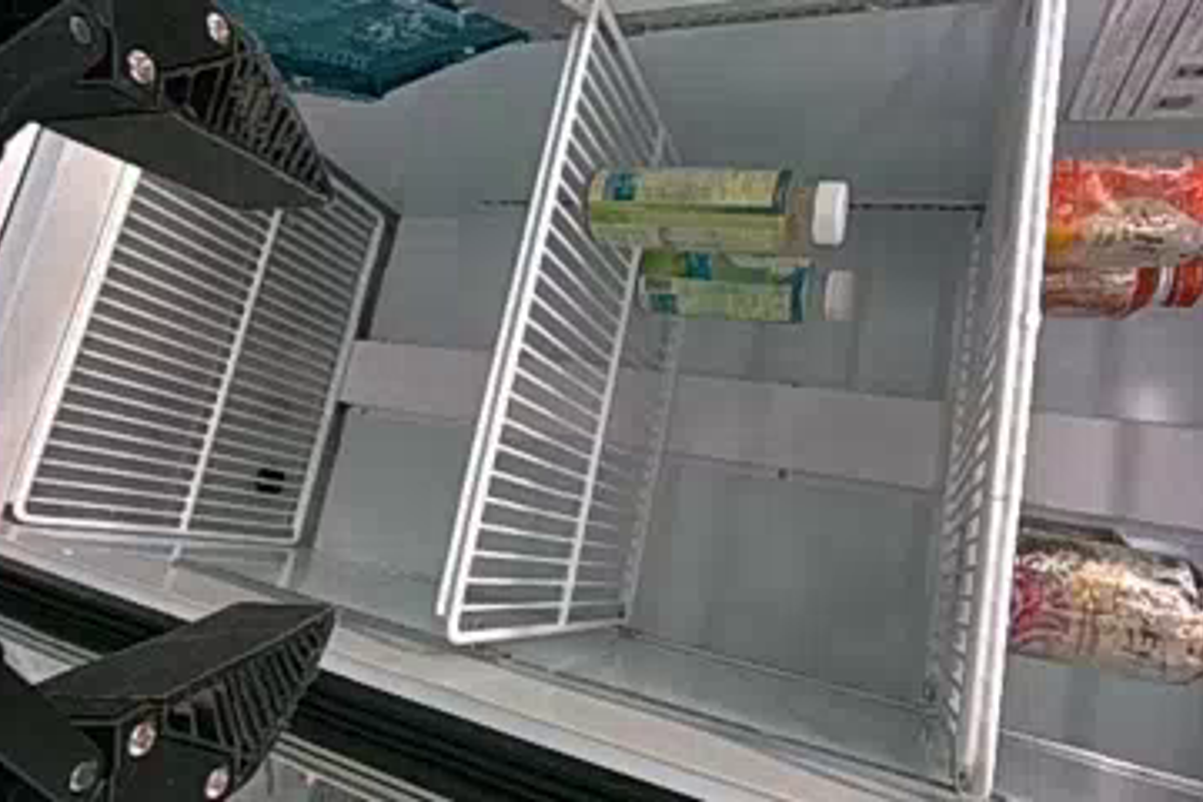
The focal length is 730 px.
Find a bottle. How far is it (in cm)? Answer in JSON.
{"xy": [683, 208], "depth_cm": 49.3}
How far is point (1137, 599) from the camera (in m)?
0.350
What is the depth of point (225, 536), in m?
0.806
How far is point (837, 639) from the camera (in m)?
0.678
